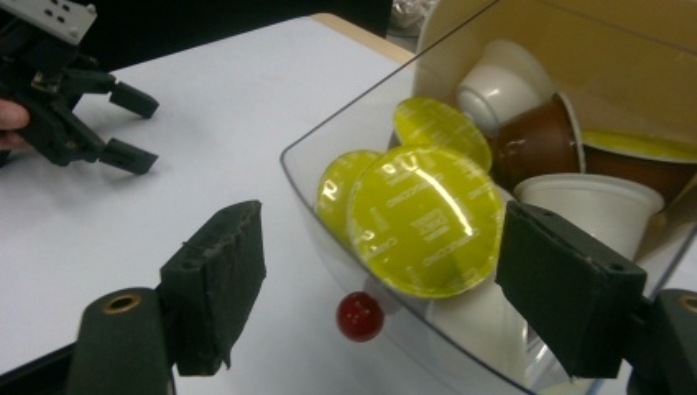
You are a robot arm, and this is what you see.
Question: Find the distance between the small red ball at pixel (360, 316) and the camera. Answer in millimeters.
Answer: Roughly 122 mm.

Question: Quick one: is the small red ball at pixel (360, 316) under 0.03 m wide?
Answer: yes

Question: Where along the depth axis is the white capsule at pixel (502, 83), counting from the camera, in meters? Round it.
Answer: It's 0.18 m away.

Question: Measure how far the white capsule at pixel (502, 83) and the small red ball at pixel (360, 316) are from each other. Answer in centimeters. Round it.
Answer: My estimate is 14 cm.

